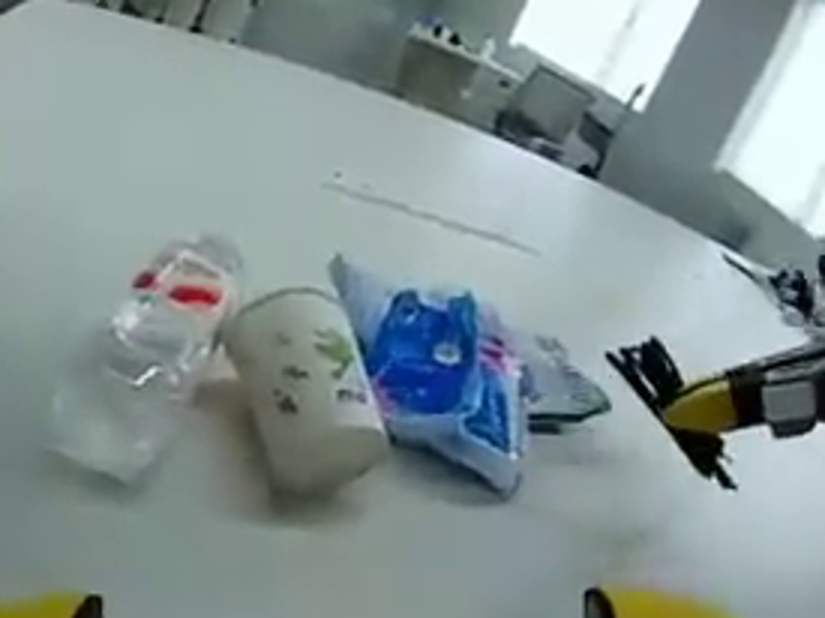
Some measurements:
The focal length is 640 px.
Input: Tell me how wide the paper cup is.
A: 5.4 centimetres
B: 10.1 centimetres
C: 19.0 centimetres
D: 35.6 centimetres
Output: A
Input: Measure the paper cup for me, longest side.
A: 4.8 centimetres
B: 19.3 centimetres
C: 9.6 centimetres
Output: C
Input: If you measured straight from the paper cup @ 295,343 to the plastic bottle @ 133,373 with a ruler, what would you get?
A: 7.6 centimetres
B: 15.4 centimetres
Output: A
